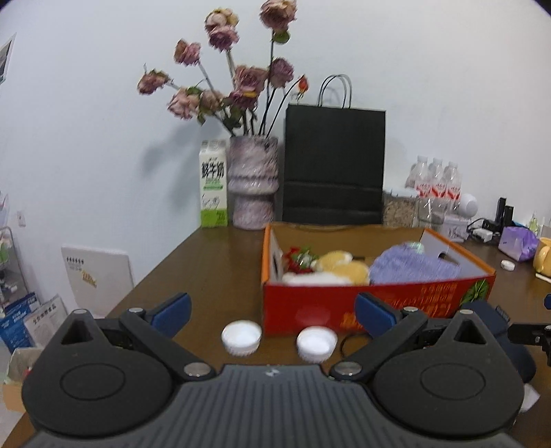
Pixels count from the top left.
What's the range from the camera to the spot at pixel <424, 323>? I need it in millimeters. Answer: 81
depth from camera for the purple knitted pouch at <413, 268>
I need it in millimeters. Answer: 360
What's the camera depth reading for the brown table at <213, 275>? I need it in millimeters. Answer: 428
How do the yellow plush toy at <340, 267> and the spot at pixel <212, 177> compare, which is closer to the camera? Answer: yellow plush toy at <340, 267>
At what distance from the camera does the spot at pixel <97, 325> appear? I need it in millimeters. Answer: 72
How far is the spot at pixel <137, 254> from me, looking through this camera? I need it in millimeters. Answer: 863
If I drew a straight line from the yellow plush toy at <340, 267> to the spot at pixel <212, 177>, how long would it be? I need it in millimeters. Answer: 456
